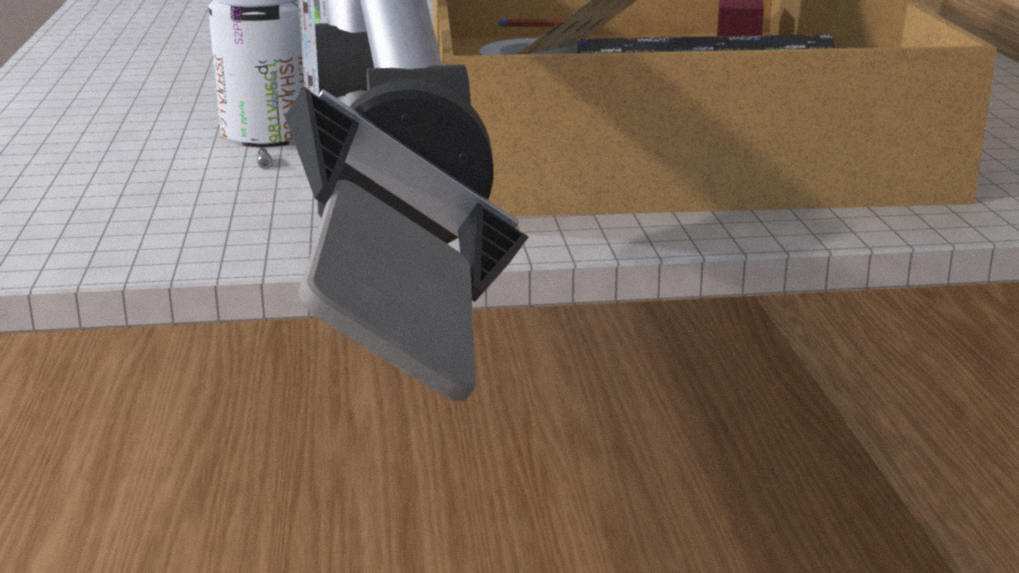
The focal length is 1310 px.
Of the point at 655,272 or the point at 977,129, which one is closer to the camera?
the point at 655,272

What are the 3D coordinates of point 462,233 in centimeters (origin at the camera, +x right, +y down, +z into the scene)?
(-2.3, -2.6, 63.7)

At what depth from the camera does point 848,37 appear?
1.257m

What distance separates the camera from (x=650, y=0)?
1.514 metres

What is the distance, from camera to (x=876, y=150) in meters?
0.974

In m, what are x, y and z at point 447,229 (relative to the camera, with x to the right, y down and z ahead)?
(-0.031, -0.029, 0.659)

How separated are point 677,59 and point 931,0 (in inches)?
31.87

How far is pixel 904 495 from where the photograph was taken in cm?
177.2

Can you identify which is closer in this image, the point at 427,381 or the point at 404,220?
the point at 427,381

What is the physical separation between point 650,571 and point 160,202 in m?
0.876

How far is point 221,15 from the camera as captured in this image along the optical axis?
1.093 metres

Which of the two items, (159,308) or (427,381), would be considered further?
(159,308)

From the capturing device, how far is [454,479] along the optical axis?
6.020 feet

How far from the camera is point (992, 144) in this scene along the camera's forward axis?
1.137 m

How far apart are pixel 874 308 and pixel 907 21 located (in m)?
0.805

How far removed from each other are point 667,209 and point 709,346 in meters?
1.271

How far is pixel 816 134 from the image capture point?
966mm

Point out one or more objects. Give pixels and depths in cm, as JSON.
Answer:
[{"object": "cube", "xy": [740, 17], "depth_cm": 143.0}, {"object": "phone", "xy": [393, 290], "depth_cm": 47.7}]
